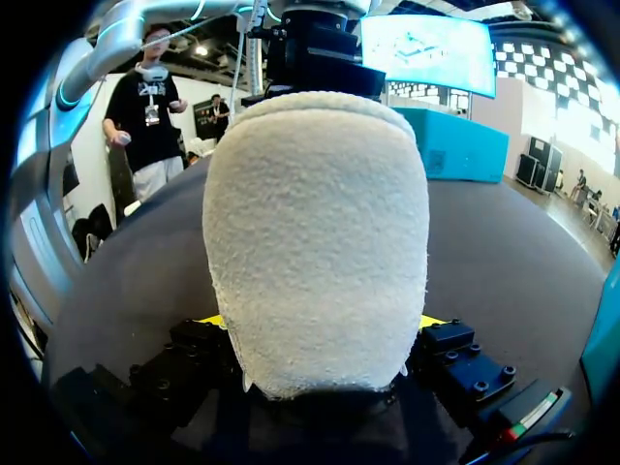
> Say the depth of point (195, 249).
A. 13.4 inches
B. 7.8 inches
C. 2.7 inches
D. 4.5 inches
B. 7.8 inches
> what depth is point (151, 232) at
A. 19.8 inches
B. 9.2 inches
B. 9.2 inches
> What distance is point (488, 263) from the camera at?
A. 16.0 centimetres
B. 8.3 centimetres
A. 16.0 centimetres
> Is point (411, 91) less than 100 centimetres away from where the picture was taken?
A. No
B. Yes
A. No
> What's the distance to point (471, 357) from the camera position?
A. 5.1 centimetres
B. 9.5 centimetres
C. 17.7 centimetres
A. 5.1 centimetres
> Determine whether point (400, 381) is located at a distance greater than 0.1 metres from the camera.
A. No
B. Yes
A. No
